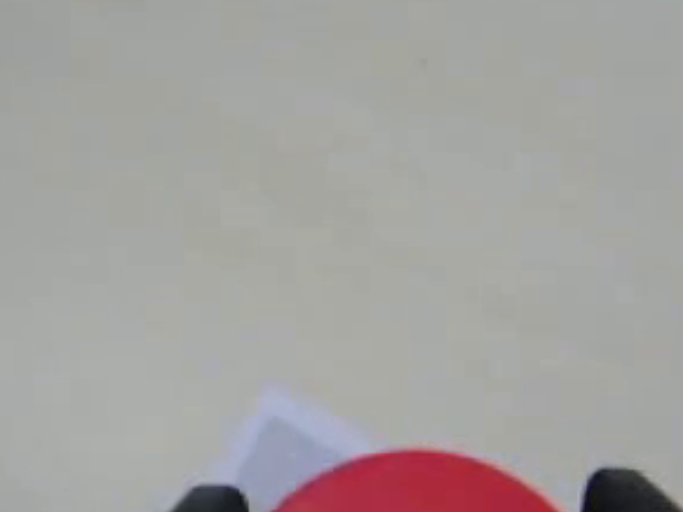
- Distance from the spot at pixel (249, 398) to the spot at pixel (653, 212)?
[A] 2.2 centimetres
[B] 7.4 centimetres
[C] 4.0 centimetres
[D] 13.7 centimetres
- B
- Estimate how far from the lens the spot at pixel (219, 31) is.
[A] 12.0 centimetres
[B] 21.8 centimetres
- B
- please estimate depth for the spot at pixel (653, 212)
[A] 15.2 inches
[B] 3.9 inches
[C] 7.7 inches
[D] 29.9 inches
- C
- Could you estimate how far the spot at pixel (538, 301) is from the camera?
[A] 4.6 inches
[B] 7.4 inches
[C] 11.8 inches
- B
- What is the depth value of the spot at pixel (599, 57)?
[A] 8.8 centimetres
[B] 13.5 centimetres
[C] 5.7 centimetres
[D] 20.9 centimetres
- D
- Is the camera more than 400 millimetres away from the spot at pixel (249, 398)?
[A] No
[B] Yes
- A
